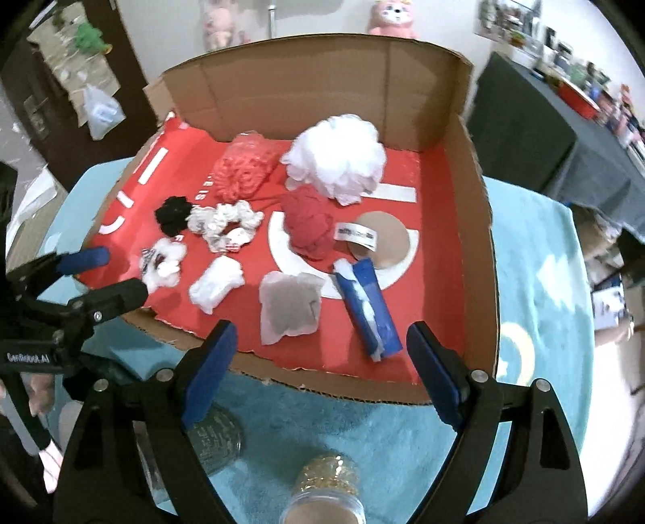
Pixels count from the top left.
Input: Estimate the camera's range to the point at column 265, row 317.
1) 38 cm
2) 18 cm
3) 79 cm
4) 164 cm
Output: 2)
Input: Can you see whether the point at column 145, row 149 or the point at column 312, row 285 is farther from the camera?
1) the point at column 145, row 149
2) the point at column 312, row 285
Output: 1)
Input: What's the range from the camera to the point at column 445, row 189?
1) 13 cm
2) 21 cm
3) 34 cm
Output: 2)
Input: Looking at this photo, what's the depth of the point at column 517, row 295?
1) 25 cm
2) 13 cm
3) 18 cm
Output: 3)
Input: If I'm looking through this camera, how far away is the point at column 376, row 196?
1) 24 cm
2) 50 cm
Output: 1)
